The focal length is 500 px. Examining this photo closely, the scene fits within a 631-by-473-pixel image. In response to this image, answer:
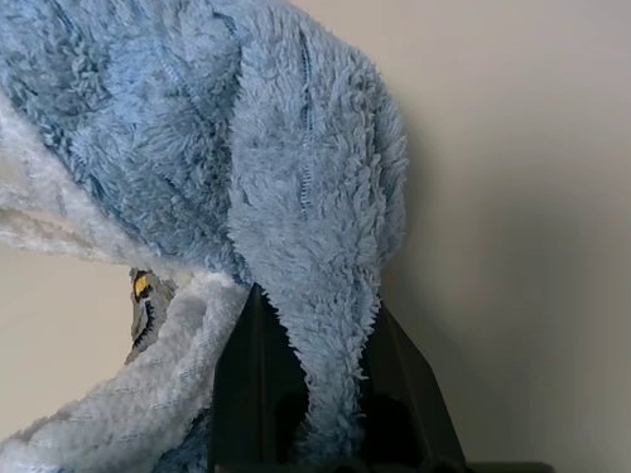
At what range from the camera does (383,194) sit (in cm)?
11.0

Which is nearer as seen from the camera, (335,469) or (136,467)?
(335,469)

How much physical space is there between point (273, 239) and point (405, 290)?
0.193 ft

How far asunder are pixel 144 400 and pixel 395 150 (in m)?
0.08

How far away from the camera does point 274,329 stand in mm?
99

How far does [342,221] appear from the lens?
0.10 metres

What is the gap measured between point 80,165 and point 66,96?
0.048 feet

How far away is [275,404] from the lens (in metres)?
0.08

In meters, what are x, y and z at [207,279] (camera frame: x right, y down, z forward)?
(-0.025, 0.010, 0.114)

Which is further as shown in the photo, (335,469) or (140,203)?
(140,203)

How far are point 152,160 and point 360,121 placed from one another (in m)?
0.04

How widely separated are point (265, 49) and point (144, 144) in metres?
0.03

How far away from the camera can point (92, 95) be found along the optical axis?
0.10 metres

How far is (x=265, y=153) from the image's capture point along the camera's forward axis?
0.351 ft

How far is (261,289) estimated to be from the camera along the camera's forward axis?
10.8cm

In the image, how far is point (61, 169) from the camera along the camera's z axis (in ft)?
0.34

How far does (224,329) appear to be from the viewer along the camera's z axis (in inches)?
4.28

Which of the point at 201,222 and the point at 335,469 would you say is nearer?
the point at 335,469

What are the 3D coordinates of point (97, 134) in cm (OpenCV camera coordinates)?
(-4.6, -2.2, 10.3)

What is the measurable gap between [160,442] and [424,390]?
0.05 m

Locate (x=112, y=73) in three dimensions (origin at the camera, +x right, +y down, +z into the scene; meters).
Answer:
(-0.043, -0.035, 0.105)
